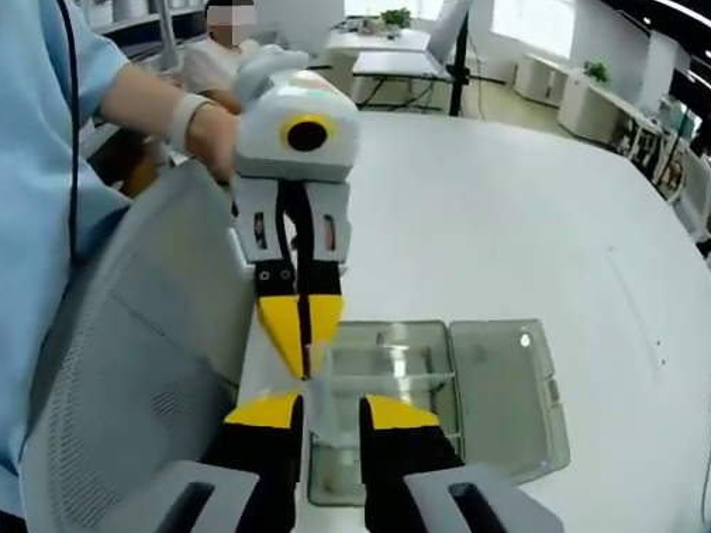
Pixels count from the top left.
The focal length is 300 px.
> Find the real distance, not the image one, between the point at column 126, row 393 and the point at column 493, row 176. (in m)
0.633 metres
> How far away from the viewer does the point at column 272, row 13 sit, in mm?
2981 millimetres
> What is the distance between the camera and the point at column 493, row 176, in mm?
510 millimetres
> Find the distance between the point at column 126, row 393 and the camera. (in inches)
7.3 inches
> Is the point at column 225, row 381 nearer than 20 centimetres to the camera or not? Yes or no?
no
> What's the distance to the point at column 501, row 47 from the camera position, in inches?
125.3 inches
